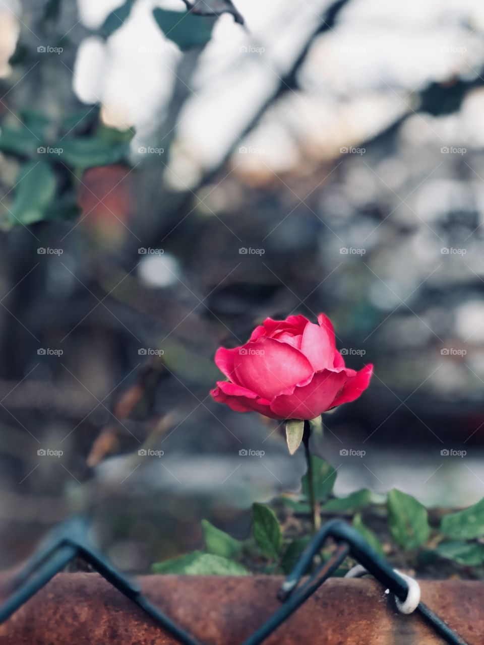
### Which of the white plastic tie at x=399, y=603 or the pink rose bloom at x=288, y=371 is the shorter distance from the camera?
(a) the pink rose bloom
(b) the white plastic tie
b

### Please report the distance between the lens and the rose petal at x=271, y=368.
(a) 69.1 centimetres
(b) 18.5 centimetres
(c) 35.8 centimetres
c

### I want to know how far the green leaf at x=199, y=565 is from the camera.
(a) 70.2 centimetres
(b) 22.7 centimetres
(c) 39.9 centimetres
c

### Judge whether the thorny stem at x=310, y=480 lies more than 58 centimetres away from the camera.
(a) Yes
(b) No
b

### How much more distant from the viewpoint is the spot at pixel x=37, y=181 than the spot at pixel x=305, y=401?
(a) 107.2 centimetres
(b) 51.9 centimetres
(c) 12.2 centimetres
(d) 25.1 centimetres
c

### Range to the spot at pixel x=281, y=410?
(a) 22.1 centimetres
(b) 13.6 centimetres
(c) 35.8 centimetres
c

